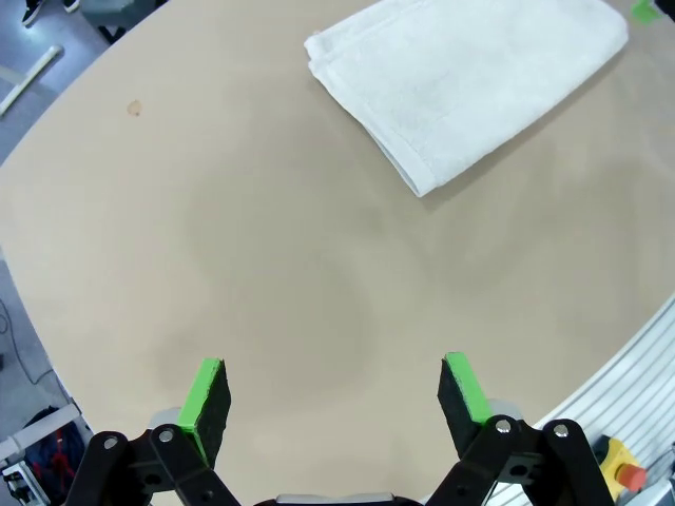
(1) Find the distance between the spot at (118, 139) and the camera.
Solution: 33.6 centimetres
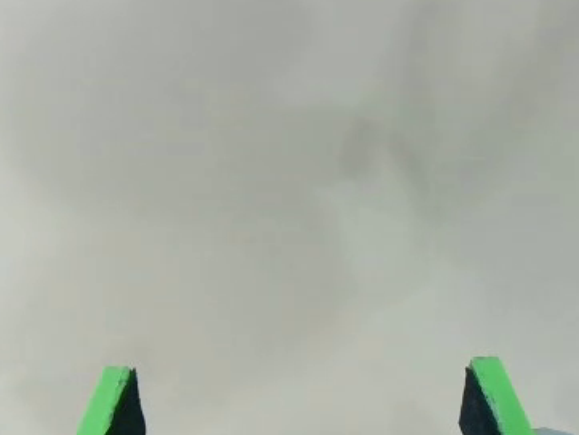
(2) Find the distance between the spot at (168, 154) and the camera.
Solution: 28.9 centimetres
